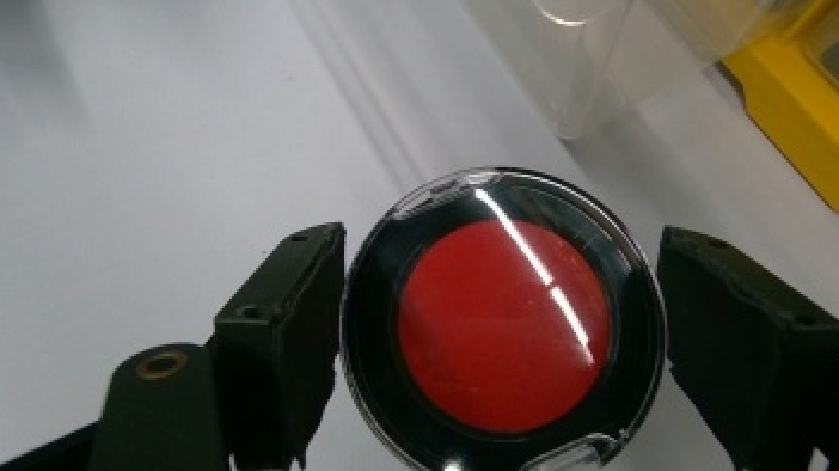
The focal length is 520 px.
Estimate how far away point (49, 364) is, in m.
0.179
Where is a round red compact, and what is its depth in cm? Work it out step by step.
Position in the image: (505, 328)
Edge pixels: (343, 333), (663, 333)
Apparent size = 663 − 343 = 320 px
True size ≈ 5.1 cm
Distance from the camera = focal length × true size / apparent size = 520 × 5.1 / 320 = 8.3 cm
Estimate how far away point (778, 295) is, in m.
0.071
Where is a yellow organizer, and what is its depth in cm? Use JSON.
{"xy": [825, 158], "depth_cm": 17.9}
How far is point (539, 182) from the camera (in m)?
0.089
